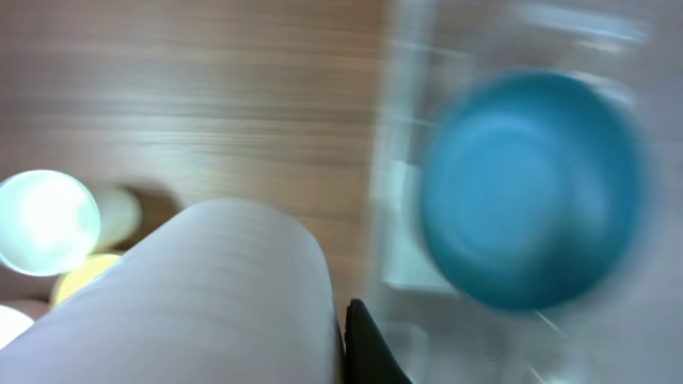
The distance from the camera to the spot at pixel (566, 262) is 31.0 cm.
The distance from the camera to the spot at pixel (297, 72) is 33.2 cm.
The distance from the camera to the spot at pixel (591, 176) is 31.3 cm.
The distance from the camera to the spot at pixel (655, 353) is 35.5 cm.
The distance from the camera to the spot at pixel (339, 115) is 33.5 cm.
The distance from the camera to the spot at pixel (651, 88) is 34.8 cm.
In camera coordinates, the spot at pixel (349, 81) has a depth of 33.5 cm.
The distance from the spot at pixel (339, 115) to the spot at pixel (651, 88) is 31.8 cm.
